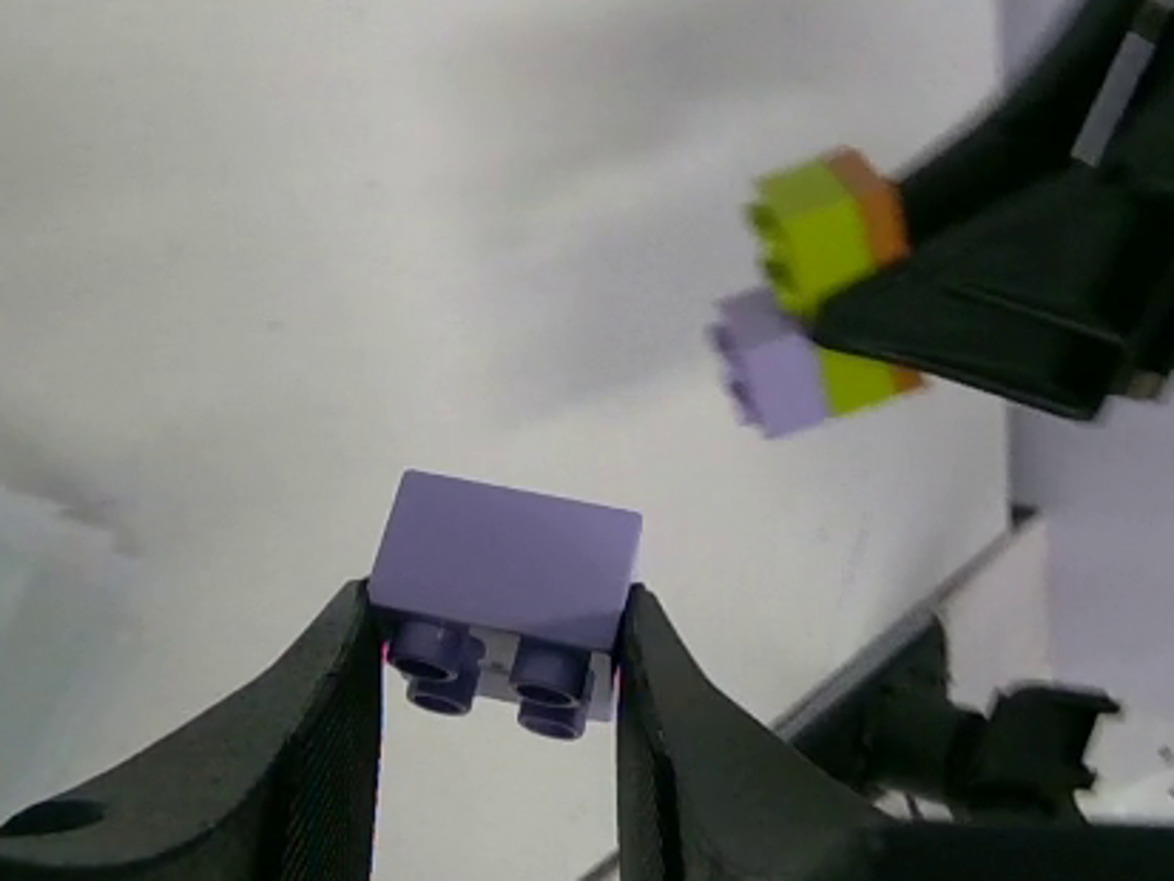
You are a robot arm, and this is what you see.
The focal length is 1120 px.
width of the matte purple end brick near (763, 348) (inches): 1
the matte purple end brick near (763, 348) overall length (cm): 4
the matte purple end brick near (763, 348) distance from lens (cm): 29
